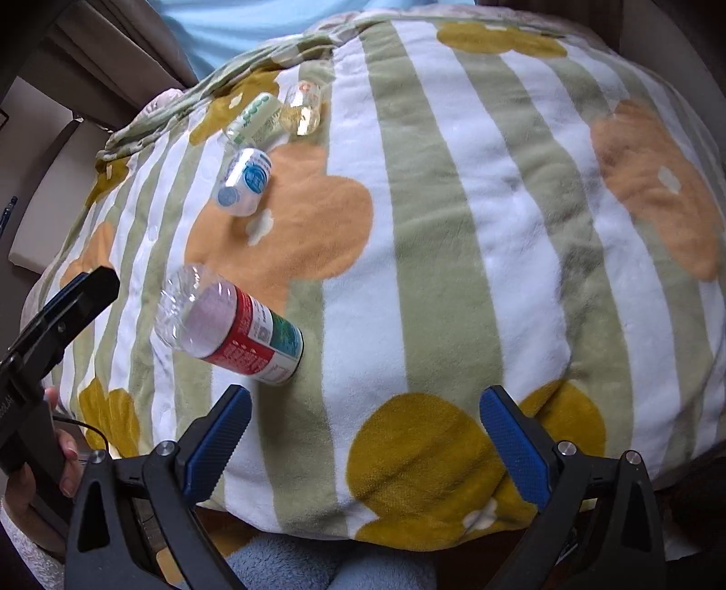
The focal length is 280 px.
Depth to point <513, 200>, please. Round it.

Somewhere near 0.23 m.

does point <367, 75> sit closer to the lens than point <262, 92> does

Yep.

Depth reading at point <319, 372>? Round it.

It's about 0.23 m away.

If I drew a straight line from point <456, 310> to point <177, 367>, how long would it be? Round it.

They're about 0.32 m apart.

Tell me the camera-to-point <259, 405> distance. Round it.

0.25 m or so.

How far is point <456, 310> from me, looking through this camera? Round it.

Close to 0.21 m.

